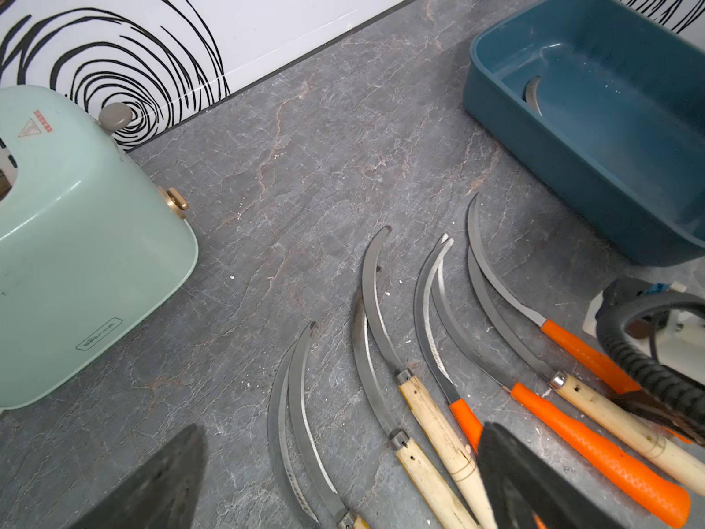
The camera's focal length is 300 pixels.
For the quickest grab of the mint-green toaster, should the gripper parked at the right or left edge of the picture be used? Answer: left
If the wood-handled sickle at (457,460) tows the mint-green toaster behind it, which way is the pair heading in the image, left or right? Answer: right
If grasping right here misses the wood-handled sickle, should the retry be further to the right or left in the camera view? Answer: right
